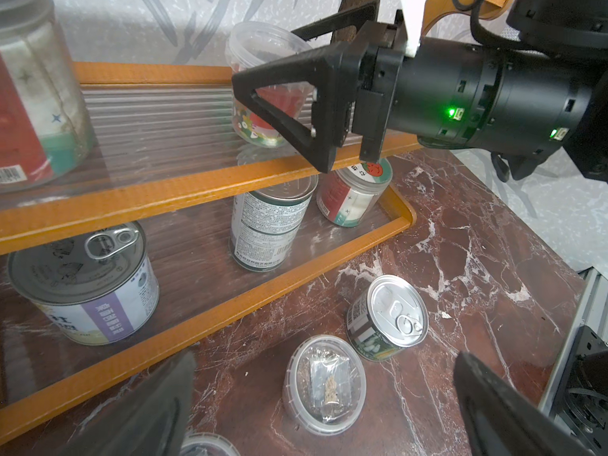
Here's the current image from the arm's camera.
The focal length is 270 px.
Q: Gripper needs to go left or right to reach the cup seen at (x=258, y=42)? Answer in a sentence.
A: Relative to the end effector, the cup seen at (x=258, y=42) falls on the left.
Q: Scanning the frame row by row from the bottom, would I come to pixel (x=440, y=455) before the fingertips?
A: Yes.
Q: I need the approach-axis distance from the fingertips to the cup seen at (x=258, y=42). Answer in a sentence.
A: In the gripper's forward direction, the gap from the tips to the cup seen at (x=258, y=42) measures 16.6 cm.
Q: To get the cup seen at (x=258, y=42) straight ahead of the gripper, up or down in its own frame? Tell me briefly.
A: It's up in the gripper's frame.
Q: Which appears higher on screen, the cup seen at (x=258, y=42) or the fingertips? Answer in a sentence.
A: The cup seen at (x=258, y=42) is higher in the 2D image.
